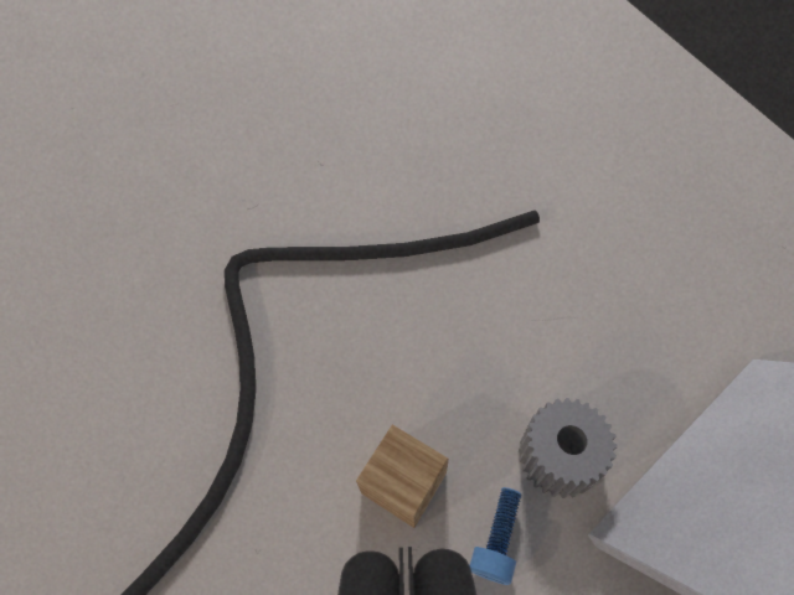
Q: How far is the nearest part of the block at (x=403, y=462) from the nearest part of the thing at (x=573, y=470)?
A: 1 inch
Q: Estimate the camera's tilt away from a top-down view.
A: 29°
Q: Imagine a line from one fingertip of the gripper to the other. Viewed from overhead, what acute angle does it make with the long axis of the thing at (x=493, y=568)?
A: 69°
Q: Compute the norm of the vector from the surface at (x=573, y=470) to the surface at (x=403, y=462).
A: 2 inches
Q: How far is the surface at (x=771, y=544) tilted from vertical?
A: 35°
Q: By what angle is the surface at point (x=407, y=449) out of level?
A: 0°
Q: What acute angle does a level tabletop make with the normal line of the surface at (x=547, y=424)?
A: 90°
